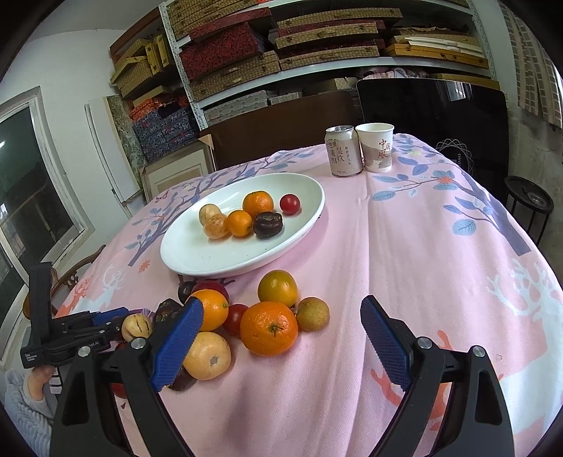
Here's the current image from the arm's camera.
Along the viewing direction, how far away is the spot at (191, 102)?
The depth is 1032 millimetres.
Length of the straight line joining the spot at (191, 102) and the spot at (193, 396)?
1400 millimetres or so.
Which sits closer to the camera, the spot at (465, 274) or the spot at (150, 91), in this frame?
The spot at (465, 274).
